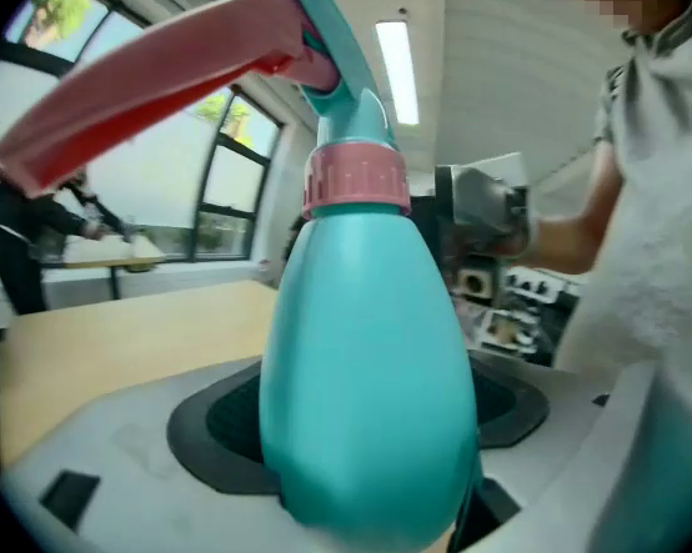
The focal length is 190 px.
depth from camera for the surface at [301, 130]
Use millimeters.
That's 2453 mm.

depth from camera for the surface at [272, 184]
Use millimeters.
That's 2574 mm.

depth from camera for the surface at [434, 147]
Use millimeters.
That's 2379 mm.

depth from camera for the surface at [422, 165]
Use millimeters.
That's 2747 mm.

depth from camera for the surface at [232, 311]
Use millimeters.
That's 647 mm.

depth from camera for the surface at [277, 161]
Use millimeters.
That's 2495 mm.

